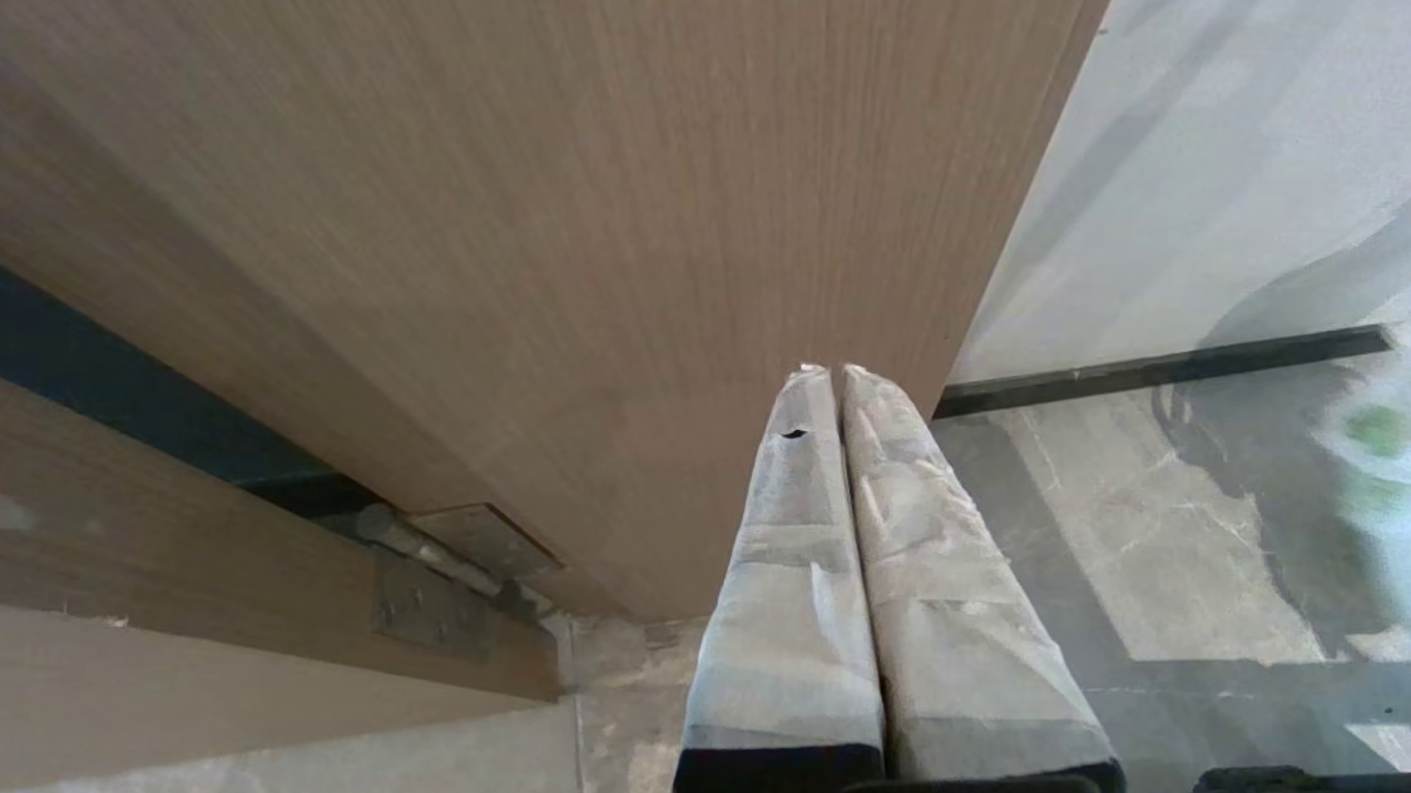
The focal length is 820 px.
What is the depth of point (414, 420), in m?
0.28
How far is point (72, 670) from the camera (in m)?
0.27
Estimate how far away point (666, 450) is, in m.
0.33
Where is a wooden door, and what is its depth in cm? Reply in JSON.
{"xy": [524, 224], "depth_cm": 18.0}
